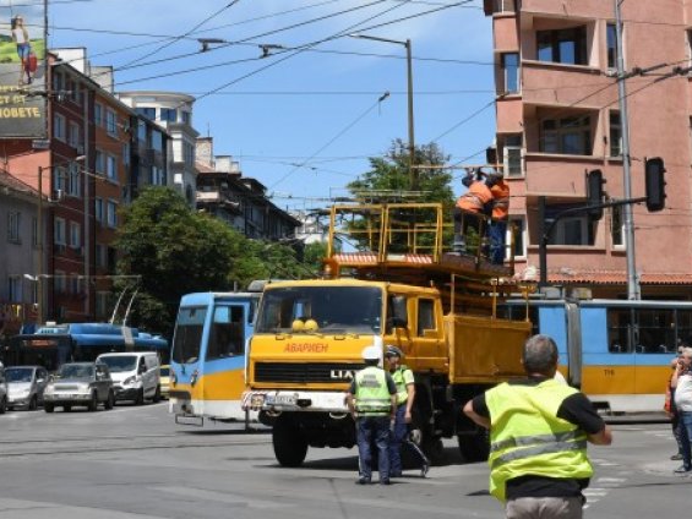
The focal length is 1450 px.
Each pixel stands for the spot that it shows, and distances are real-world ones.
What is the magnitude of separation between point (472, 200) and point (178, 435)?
35.9 feet

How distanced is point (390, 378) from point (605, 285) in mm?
29751

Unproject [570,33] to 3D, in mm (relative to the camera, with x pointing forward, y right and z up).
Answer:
(47809, 7393, 7454)

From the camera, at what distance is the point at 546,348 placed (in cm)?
736

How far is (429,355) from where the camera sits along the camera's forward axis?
2069 centimetres

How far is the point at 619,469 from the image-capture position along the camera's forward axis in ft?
69.9

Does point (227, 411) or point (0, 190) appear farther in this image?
point (0, 190)

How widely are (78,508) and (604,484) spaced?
23.8 ft

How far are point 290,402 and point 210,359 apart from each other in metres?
13.4

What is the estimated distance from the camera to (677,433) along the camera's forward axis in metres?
20.7

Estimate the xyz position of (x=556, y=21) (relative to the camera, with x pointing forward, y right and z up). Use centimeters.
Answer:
(4708, 684, 774)

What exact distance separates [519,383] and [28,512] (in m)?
7.93

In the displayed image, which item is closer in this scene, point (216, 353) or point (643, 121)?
point (216, 353)

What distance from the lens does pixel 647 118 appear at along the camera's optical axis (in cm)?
4797

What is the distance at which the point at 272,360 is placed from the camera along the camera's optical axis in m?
19.8

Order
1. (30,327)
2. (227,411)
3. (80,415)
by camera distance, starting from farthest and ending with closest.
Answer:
(30,327) > (80,415) > (227,411)

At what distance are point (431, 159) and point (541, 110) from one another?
15.7ft

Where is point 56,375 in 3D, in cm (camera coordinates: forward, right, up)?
(4885, -980, -392)

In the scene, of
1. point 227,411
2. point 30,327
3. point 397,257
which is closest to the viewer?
point 397,257

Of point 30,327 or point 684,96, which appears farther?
point 30,327

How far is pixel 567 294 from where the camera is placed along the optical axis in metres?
33.6

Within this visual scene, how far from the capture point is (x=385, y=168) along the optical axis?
160 feet

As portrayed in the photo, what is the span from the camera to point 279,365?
19754 mm
